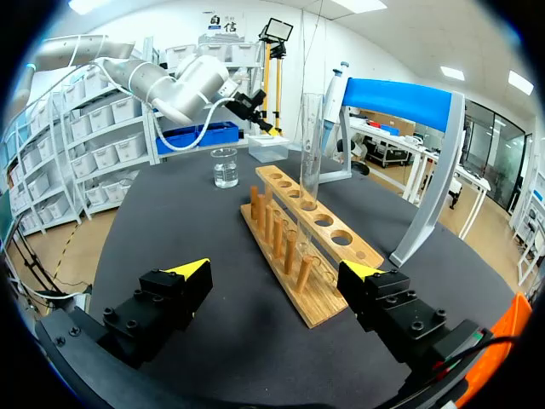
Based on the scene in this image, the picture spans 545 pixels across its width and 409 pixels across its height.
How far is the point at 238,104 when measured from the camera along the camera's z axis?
1.529 ft

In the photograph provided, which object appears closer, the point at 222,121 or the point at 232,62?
the point at 232,62

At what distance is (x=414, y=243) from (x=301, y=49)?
2848 millimetres

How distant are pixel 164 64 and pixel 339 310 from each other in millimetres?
2197

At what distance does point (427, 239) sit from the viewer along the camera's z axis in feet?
0.851

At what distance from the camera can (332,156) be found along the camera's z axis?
2915mm

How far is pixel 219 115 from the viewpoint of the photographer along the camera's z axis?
2.050m

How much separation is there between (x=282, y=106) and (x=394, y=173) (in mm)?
2195

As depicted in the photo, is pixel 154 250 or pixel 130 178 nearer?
pixel 154 250

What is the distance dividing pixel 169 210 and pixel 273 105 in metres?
2.269

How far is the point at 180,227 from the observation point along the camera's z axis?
292 mm

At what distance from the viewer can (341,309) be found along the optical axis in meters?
0.162

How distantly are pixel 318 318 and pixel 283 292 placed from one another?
0.188 feet

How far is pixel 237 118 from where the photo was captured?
2158 mm

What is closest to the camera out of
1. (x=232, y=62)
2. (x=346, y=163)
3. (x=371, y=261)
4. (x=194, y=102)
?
(x=371, y=261)

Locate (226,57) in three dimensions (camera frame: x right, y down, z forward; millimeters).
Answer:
(-503, -1423, 1344)

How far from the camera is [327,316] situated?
6.07 inches

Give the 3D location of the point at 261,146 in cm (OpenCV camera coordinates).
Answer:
(-4.7, -16.3, 54.9)

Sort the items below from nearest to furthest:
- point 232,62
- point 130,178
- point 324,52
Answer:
1. point 232,62
2. point 130,178
3. point 324,52

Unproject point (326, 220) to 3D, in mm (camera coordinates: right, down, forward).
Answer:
(56, 24, 192)

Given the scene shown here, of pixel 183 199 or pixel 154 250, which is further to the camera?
pixel 183 199

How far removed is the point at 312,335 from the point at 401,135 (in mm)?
3474

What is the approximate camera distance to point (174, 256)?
23.5cm
